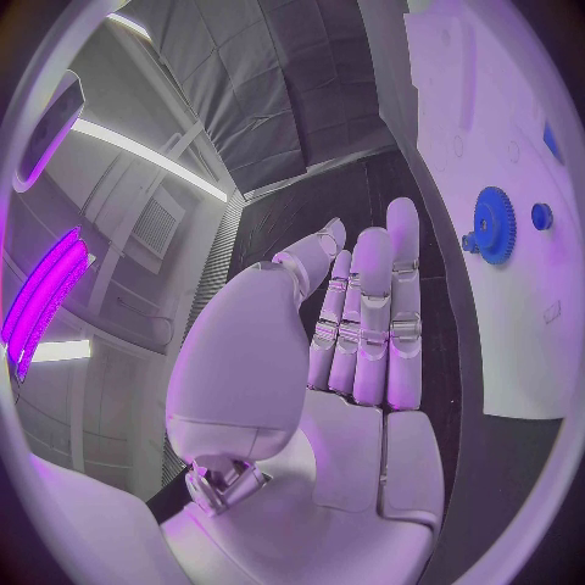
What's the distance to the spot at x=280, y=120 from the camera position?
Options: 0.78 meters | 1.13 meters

0.78 meters

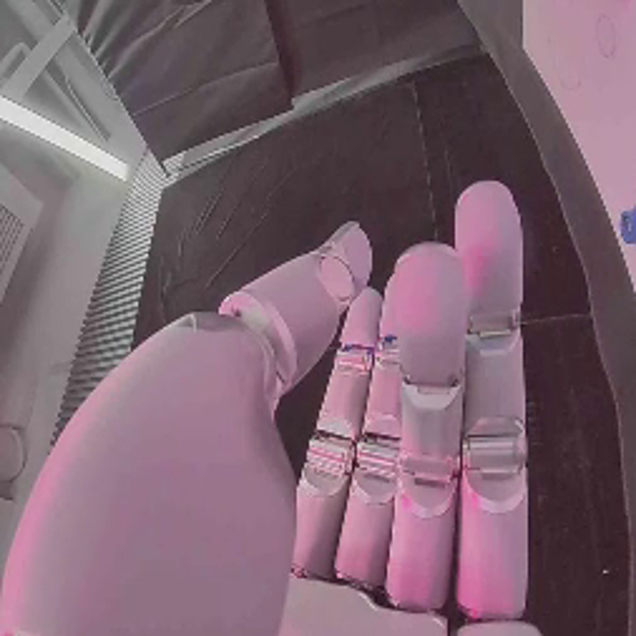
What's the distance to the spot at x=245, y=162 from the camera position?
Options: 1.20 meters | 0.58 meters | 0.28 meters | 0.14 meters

1.20 meters

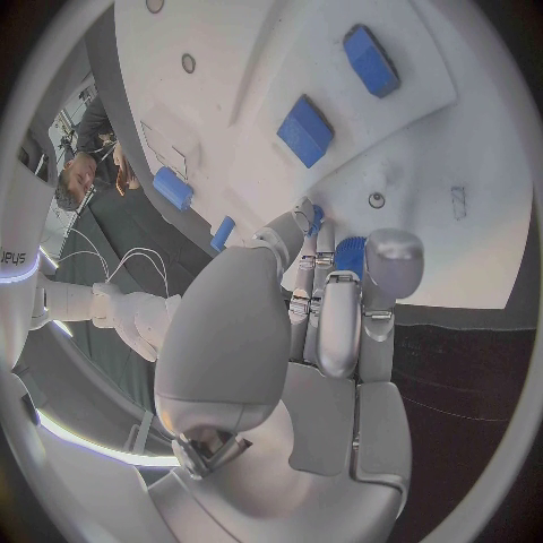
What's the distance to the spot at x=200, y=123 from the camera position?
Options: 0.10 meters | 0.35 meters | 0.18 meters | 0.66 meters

0.10 meters

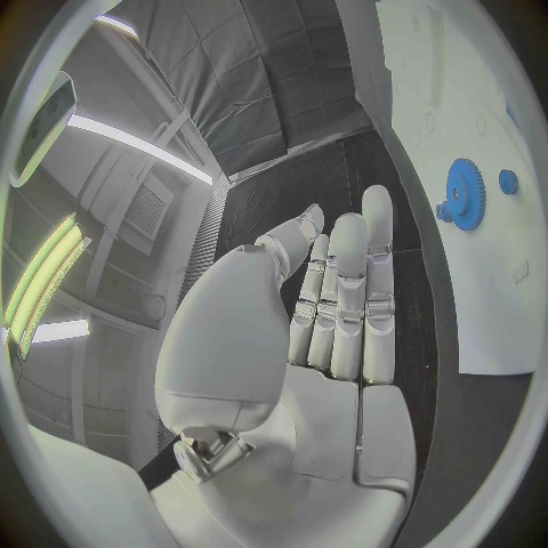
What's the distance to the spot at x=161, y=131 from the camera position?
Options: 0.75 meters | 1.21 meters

1.21 meters

